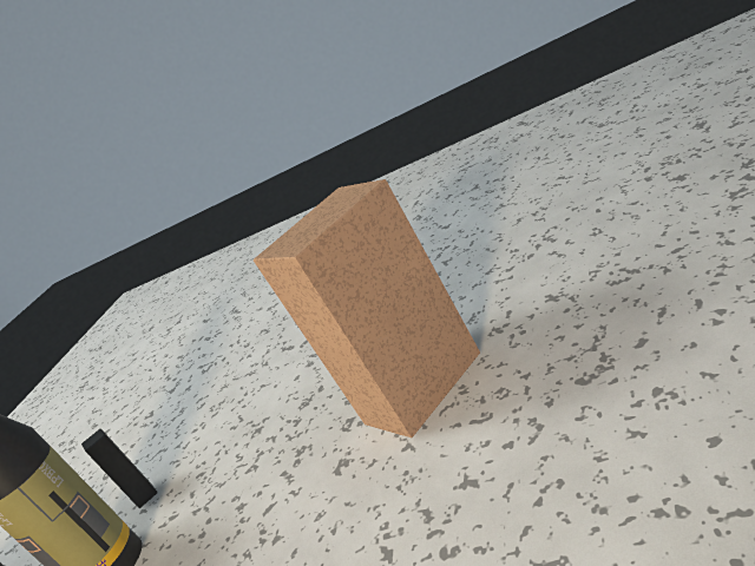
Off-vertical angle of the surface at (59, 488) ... 0 degrees
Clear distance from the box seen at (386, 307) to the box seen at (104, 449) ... 19.2 cm
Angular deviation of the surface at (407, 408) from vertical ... 0 degrees
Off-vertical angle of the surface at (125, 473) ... 0 degrees
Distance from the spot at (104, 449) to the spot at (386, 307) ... 25.8 cm
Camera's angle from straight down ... 67 degrees
